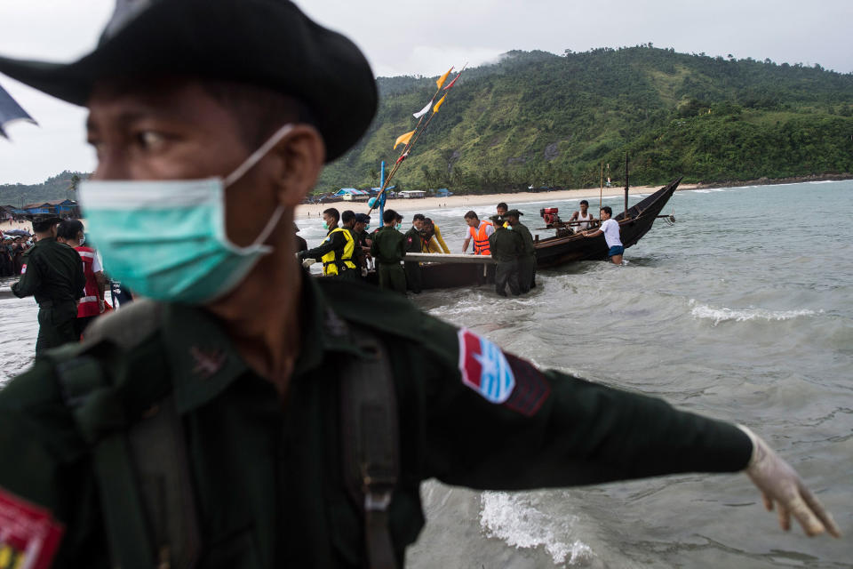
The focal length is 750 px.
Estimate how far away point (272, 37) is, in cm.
61.6
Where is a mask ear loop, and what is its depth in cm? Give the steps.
Pixel: (251, 165)
Endpoints: (257, 246), (275, 131)
Size in the image = √((275 − 257)² + (246 − 131)²) = 116 px
Actual size ≈ 9.8 cm
Depth = focal length × actual size / size in the image = 750 × 9.8 / 116 = 63.4 cm
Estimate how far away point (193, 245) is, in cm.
62.6
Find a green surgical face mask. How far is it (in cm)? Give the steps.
Pixel: (174, 233)
Endpoints: (91, 233), (274, 228)
Size in the image = √((274 − 91)² + (233 − 228)²) = 183 px
Actual size ≈ 15.2 cm
Depth = focal length × actual size / size in the image = 750 × 15.2 / 183 = 62.3 cm
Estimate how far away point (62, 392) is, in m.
0.583
